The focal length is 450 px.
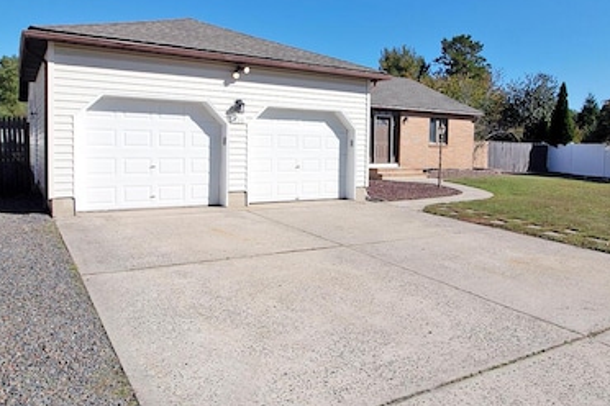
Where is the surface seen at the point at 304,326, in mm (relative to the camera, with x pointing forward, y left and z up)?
(4025, -8, -1059)

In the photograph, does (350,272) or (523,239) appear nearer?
(350,272)

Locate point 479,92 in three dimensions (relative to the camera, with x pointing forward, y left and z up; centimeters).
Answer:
(3123, -1257, 795)

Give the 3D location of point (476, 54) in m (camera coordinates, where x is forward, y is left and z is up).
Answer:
(51.54, -20.48, 17.68)

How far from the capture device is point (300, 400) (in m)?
2.91

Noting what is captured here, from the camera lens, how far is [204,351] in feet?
11.7

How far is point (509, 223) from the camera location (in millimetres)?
8941

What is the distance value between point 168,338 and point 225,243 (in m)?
3.23

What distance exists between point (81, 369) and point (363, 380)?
1912 millimetres

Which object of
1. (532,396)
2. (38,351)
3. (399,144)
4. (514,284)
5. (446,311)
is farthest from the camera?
(399,144)

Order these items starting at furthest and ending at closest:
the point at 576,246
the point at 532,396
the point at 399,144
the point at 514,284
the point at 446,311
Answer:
the point at 399,144 > the point at 576,246 > the point at 514,284 > the point at 446,311 > the point at 532,396

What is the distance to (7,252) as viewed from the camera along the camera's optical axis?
20.4ft

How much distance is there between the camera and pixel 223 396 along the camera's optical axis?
9.67 feet

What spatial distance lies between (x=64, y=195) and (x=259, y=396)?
7.32 m

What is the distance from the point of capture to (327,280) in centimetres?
529

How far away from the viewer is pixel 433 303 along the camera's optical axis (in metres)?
4.60

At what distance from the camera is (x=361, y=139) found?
462 inches

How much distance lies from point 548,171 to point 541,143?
7.42ft

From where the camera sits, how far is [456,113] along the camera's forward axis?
20.1 m

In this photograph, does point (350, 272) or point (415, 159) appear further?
point (415, 159)

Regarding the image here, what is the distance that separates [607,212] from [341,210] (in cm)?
656

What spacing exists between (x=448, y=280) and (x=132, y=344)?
11.4 feet

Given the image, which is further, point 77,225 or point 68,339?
point 77,225
